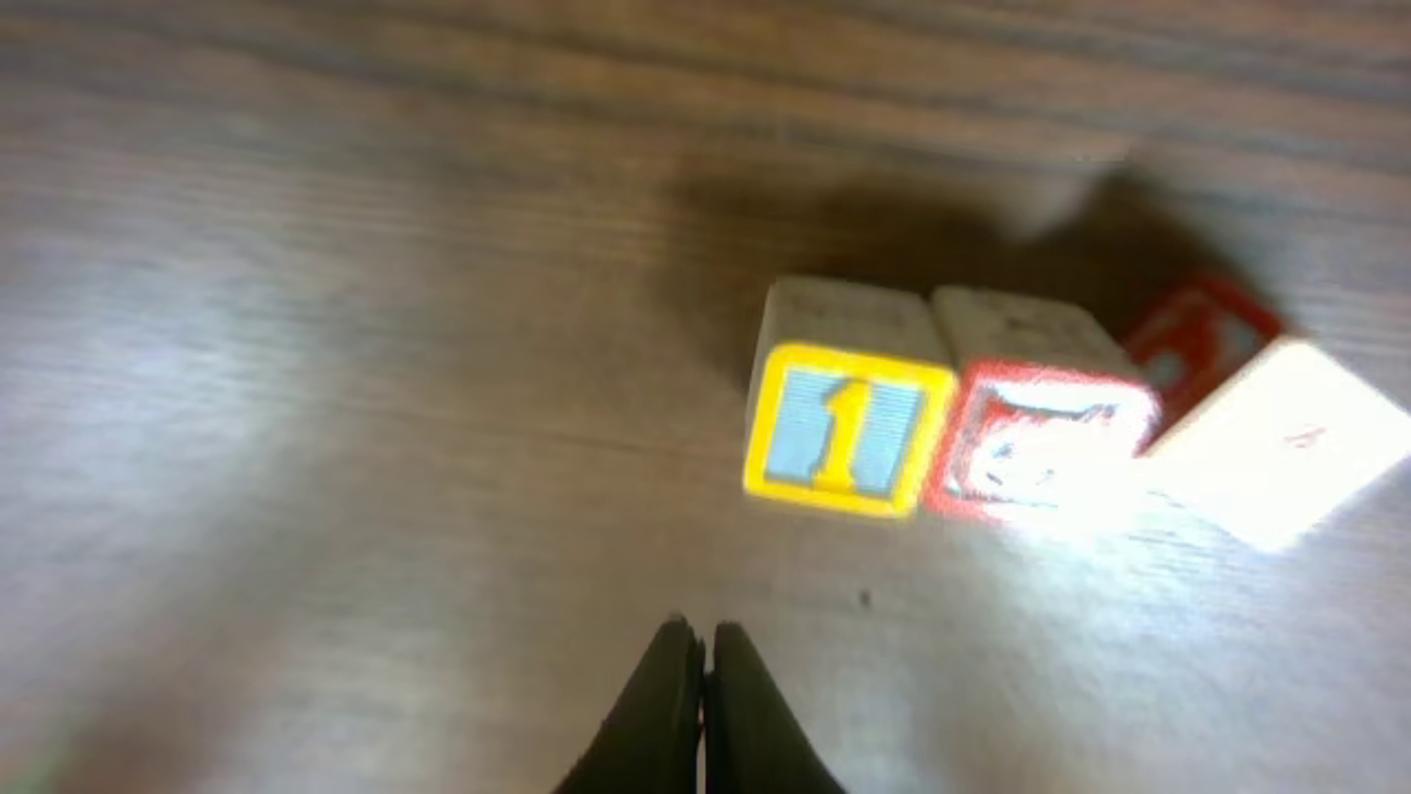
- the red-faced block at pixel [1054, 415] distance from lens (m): 0.11
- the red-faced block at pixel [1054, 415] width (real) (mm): 31
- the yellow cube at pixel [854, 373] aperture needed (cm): 3
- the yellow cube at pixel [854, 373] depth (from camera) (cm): 11
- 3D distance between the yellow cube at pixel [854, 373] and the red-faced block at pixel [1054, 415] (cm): 3
